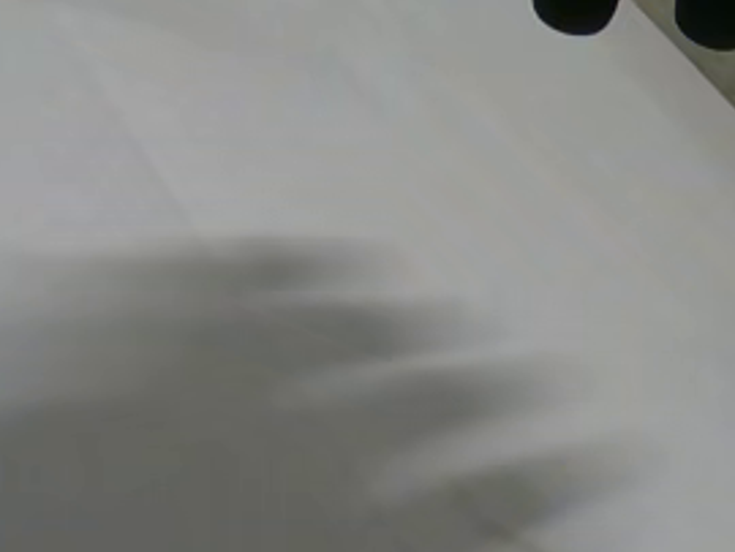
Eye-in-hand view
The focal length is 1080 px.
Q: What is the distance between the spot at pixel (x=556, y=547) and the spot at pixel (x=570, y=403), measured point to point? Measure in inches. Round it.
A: approximately 2 in
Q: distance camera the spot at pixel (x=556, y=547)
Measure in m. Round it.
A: approximately 0.21 m
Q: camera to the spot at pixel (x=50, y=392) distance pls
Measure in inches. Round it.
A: approximately 6 in
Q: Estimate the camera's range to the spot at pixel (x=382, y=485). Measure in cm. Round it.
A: approximately 20 cm
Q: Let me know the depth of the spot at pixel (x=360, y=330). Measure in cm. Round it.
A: approximately 23 cm
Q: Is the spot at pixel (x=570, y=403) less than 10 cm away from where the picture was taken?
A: no
